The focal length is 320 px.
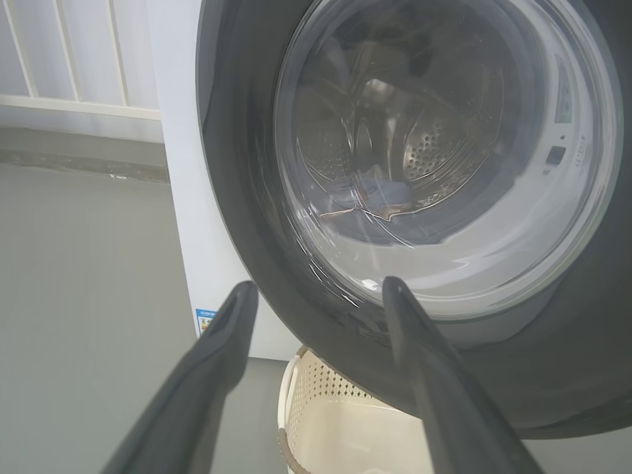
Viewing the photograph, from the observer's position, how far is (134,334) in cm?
64.7

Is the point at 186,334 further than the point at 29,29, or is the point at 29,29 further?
the point at 29,29

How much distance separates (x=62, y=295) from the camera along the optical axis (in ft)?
2.344

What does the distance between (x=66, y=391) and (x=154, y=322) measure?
0.180 metres

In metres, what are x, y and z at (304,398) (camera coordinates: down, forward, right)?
(0.264, 0.522, -0.020)

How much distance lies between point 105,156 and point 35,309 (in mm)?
657

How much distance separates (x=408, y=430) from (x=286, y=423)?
0.818 feet

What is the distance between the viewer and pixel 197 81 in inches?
13.33

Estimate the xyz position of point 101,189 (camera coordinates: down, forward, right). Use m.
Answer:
(-0.164, 1.128, -0.757)

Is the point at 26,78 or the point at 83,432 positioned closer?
the point at 83,432

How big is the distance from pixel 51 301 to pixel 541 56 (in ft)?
3.171

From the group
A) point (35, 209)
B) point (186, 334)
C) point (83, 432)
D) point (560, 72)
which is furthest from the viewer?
point (35, 209)

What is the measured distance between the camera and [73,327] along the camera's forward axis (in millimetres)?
647

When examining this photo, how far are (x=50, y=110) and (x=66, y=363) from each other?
1.076 m

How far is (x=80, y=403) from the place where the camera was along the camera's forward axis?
524mm

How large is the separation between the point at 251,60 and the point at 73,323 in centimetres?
64.9

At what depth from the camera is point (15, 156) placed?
1147 mm

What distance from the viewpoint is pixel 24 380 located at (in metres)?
0.546

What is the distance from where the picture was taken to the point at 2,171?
1188 mm

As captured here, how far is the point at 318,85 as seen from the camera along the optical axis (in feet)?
1.195

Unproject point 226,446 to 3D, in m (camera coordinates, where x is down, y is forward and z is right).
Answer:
(0.318, 0.487, -0.137)

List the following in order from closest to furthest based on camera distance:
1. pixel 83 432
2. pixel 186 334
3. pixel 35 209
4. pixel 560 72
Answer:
pixel 560 72 < pixel 83 432 < pixel 186 334 < pixel 35 209

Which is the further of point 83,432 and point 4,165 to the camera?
point 4,165
